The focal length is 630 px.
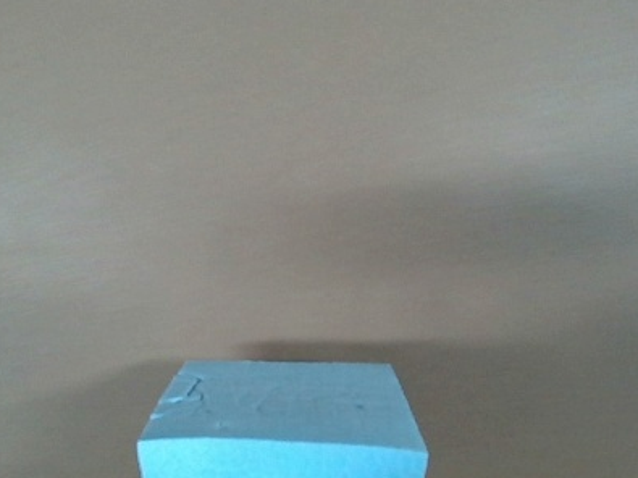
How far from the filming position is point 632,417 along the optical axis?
0.225 metres

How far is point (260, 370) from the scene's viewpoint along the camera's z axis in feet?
0.533

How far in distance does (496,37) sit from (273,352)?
0.132 meters

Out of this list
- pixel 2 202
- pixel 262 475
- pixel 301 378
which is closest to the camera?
pixel 262 475

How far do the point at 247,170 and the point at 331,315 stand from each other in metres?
0.057

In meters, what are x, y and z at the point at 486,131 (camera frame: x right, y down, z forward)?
(0.058, -0.036, 0.220)

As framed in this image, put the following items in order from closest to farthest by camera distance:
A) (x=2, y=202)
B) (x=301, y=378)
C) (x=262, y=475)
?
(x=262, y=475), (x=301, y=378), (x=2, y=202)

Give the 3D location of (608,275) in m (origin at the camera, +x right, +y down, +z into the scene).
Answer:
(0.104, 0.013, 0.223)

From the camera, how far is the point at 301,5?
215 mm

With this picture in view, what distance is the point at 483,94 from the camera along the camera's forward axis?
0.720 ft

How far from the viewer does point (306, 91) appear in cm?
21.5

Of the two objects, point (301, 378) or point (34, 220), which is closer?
point (301, 378)

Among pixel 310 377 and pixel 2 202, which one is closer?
pixel 310 377

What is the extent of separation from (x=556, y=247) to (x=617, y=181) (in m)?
0.032

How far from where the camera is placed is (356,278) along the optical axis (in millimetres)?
217

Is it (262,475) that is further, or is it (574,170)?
(574,170)

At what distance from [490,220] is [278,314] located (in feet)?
0.265

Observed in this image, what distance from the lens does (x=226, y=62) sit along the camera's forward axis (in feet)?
0.700

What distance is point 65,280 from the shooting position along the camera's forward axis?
210 millimetres

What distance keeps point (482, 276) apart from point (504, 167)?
3.9 centimetres

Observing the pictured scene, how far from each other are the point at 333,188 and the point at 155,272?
0.067 m

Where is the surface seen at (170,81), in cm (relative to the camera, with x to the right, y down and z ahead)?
(-4.9, -5.1, 21.2)

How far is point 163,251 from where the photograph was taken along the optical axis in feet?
0.697
